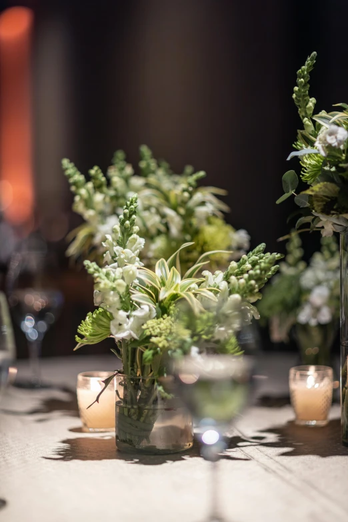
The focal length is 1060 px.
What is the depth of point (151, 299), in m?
1.233
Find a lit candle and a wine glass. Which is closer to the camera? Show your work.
Lit candle: at (99, 409), depth ~ 135.1 cm
Wine glass: at (34, 298), depth ~ 167.9 cm
Comparison: 135.1 < 167.9
Closer to the camera: lit candle
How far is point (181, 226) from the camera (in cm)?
155.1
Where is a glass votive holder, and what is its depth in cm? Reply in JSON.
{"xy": [311, 394], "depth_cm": 139.0}
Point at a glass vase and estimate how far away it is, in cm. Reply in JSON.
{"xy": [150, 418], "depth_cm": 122.2}
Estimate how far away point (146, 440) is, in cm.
123.0
